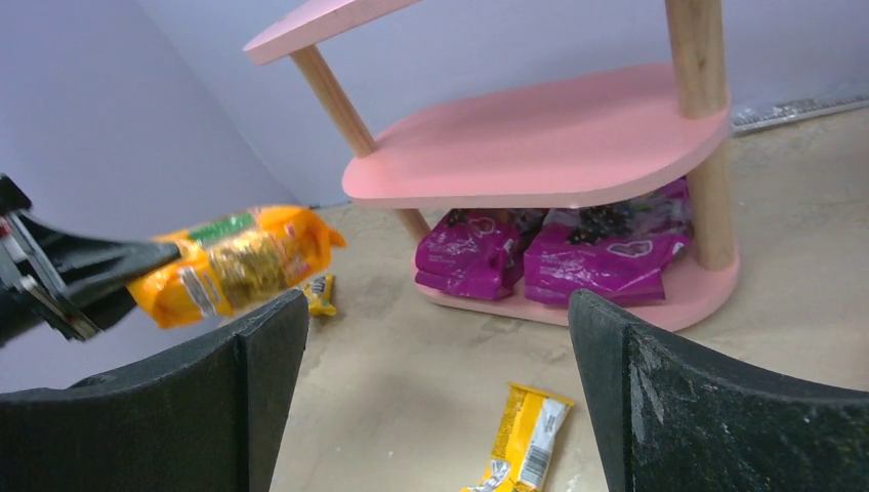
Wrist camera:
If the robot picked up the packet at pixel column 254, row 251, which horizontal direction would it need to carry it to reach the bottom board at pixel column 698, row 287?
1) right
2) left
1) right
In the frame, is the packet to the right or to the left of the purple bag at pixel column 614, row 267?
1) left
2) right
1) left
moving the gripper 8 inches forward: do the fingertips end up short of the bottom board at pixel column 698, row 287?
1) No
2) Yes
1) No
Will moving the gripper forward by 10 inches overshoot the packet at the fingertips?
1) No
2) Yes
2) Yes
